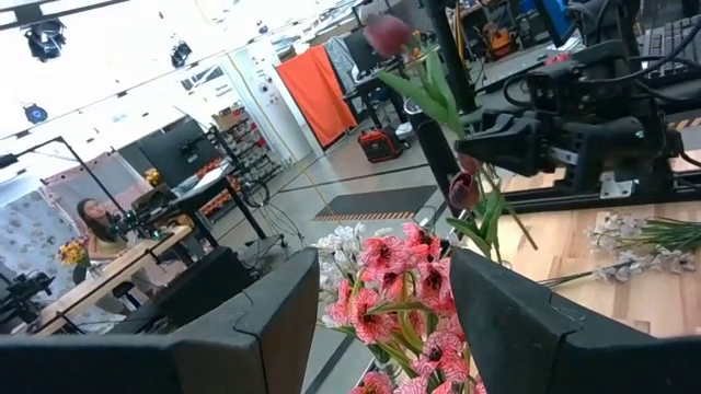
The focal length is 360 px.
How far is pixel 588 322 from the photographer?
6.2 centimetres

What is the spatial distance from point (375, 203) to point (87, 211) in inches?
94.70

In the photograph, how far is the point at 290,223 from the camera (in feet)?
13.546

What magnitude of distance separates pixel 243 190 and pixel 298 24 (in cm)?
330.1

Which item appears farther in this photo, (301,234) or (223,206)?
(223,206)

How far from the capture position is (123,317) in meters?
2.670

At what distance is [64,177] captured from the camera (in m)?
2.833

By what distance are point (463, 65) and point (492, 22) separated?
4.386m

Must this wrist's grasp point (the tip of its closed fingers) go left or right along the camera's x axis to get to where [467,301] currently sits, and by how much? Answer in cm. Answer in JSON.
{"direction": "right", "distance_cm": 1.9}

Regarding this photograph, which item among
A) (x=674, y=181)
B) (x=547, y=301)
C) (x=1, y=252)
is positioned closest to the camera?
(x=547, y=301)

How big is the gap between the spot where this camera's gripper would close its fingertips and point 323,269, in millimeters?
312

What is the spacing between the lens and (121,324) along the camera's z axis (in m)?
2.448

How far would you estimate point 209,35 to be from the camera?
16.042ft

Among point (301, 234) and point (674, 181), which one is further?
point (301, 234)

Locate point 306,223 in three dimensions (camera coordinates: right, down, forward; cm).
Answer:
(-52.7, 26.0, 394.1)

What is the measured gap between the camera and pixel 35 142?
2708 mm

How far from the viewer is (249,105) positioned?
5.372 metres

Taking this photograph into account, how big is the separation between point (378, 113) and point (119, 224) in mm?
3073

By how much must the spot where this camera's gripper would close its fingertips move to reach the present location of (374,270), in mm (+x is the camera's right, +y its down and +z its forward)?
(2, 23, 101)

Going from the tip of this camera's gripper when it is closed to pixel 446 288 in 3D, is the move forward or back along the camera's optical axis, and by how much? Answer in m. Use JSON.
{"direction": "forward", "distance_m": 0.089}

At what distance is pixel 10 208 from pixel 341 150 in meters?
4.156

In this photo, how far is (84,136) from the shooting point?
3807 mm

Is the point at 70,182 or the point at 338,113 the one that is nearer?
the point at 70,182

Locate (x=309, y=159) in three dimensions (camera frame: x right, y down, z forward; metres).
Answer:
(-0.773, -0.718, 6.207)

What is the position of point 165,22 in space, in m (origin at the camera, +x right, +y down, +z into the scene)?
(-2.417, -2.293, 4.522)

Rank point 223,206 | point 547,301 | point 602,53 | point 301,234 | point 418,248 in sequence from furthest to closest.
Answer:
point 223,206 → point 301,234 → point 602,53 → point 418,248 → point 547,301

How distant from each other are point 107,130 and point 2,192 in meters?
1.578
